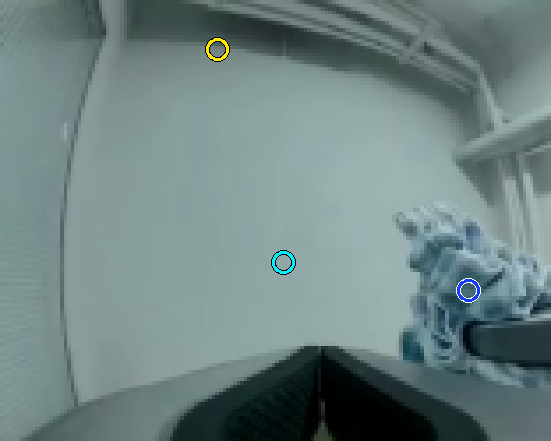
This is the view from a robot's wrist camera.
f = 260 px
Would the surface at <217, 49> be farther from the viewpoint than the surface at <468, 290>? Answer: Yes
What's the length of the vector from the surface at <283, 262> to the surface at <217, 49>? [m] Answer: 1.46 metres
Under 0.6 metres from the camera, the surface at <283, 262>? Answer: No
